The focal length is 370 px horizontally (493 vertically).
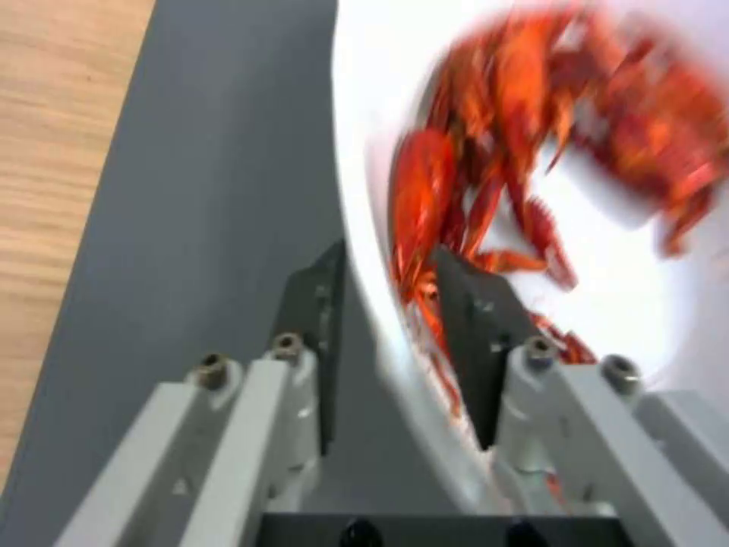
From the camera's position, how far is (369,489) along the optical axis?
6.73 inches

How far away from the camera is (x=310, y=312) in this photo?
0.322 ft

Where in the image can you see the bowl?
[380,190]

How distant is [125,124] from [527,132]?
0.215 meters

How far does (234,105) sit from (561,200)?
0.190 metres

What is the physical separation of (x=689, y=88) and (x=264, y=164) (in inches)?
9.07

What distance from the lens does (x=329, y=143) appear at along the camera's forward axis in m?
0.224

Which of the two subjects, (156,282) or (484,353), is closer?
(484,353)

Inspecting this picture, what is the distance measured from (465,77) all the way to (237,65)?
13.9cm

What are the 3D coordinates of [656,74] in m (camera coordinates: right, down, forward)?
(0.154, -0.078, 0.192)

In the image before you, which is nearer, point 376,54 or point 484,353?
point 484,353

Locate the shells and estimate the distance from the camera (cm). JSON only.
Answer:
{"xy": [532, 137], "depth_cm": 18.3}

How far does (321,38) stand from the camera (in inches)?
9.68

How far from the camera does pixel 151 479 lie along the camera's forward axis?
0.203 ft

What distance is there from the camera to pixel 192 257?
0.189 meters

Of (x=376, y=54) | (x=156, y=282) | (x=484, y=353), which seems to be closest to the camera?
(x=484, y=353)

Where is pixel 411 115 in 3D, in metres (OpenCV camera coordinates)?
(0.023, -0.057, 0.177)

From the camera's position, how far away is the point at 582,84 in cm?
19.2

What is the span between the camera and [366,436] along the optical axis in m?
0.177
